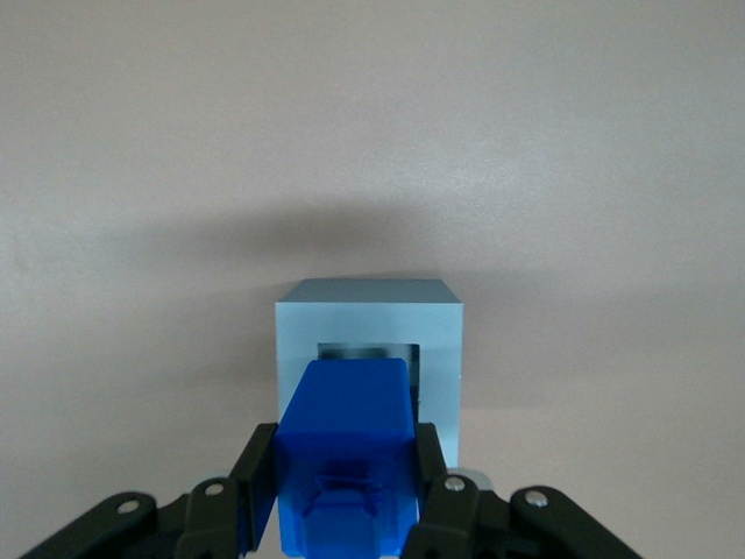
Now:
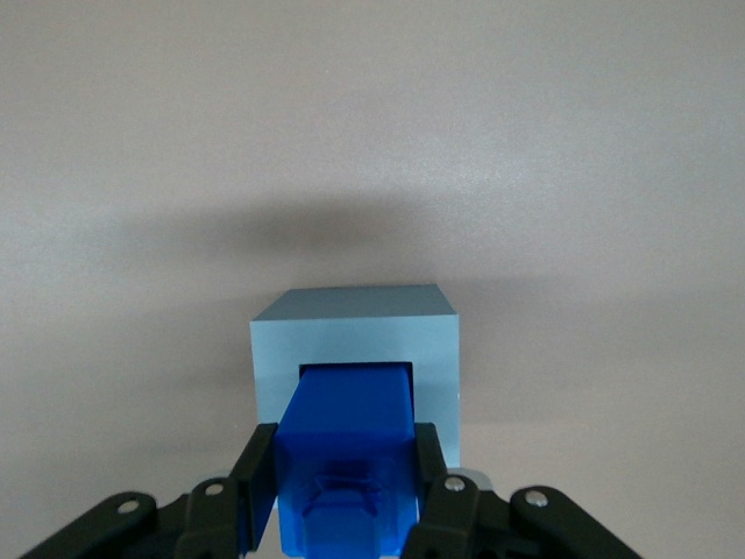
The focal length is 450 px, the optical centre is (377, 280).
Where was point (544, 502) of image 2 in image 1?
on the gripper
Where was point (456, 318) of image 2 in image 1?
[461, 306]
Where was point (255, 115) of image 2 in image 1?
[270, 124]
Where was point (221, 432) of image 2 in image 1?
[237, 417]
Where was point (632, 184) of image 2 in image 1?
[616, 186]
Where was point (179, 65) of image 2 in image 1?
[200, 78]
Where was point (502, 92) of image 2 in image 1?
[496, 102]
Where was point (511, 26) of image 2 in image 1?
[504, 42]
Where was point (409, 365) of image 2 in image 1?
[416, 350]
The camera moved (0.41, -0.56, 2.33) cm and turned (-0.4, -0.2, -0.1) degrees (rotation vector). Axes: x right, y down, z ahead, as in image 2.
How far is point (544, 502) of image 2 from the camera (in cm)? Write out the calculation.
Match in image 1: it moves with the camera, so can't triangulate
Depth ≈ 9.6 cm
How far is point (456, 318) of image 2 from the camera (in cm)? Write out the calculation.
Match in image 1: (461, 306)
Lens distortion: small
Corrected for the turn = (461, 306) rotated by (0.4, 0.2, 0.1) degrees = (463, 303)
Shift in y = 303 − 318 = -15 px
Pixels from centre = 303 − 280 = 23 px
Depth = (focal length × move down − pixels from centre × move ahead) ÷ shift = (450 × (-0.56) − 23 × 2.33) ÷ (-15) = (-252 − 53.59) ÷ (-15) = -305.59 ÷ (-15) = 20.4 cm
